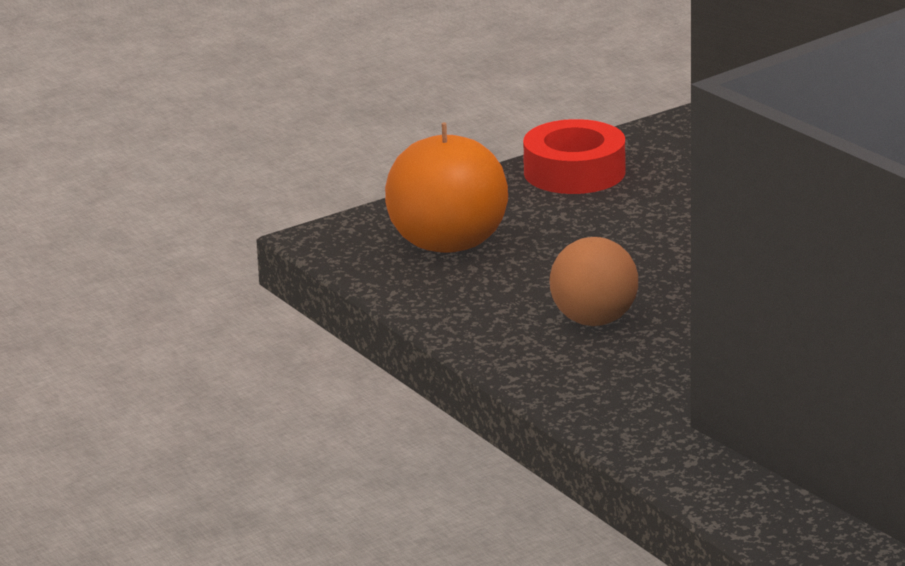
the ball at x=594, y=281 depth (from camera): 162cm
distance camera to the spot at pixel x=856, y=399: 145cm
proximity winner the spot at pixel x=659, y=35 vs the spot at pixel x=26, y=378: the spot at pixel x=26, y=378
camera range to the spot at pixel x=866, y=405: 144cm
Euclidean the spot at pixel x=26, y=378–the spot at pixel x=856, y=399: 209cm
distance from camera to the spot at pixel x=173, y=241: 372cm
measured depth of the spot at pixel x=466, y=201: 169cm
